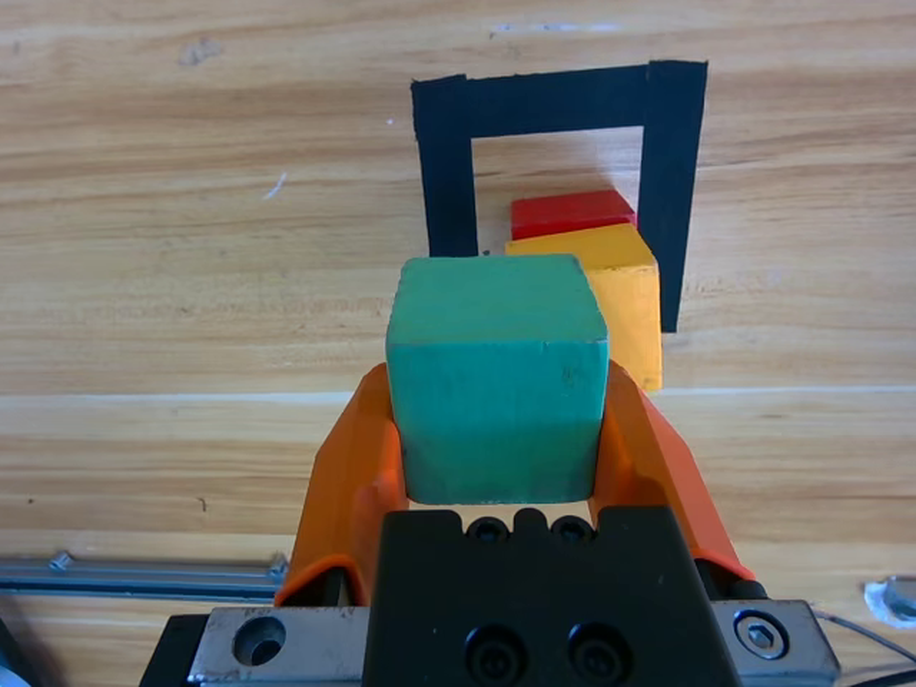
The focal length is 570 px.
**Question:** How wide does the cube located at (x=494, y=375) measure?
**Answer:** 0.041 metres

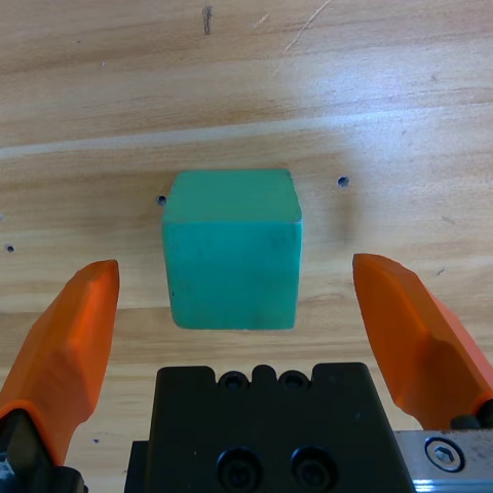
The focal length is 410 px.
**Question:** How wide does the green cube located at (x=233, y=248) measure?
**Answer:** 0.039 metres

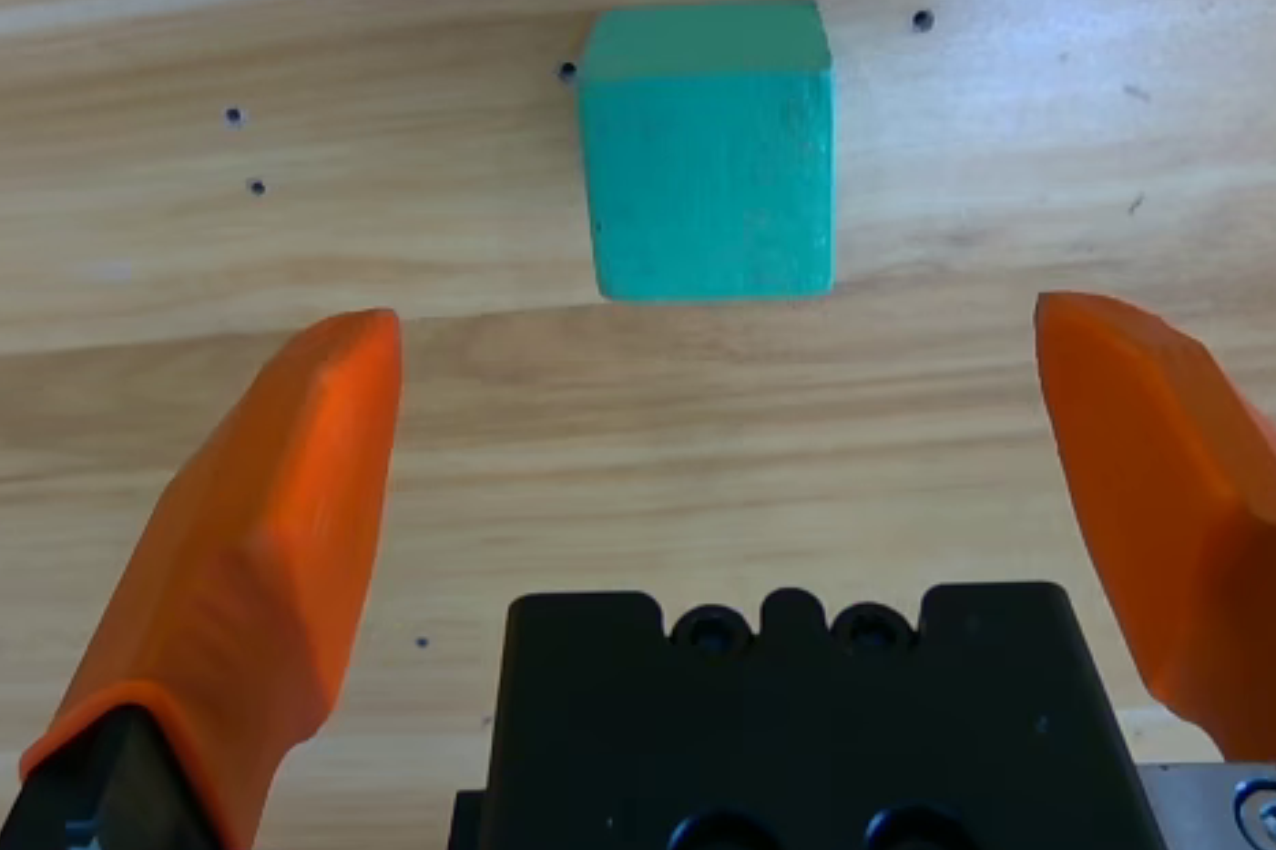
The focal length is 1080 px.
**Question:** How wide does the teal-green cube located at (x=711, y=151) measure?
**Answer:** 0.039 metres

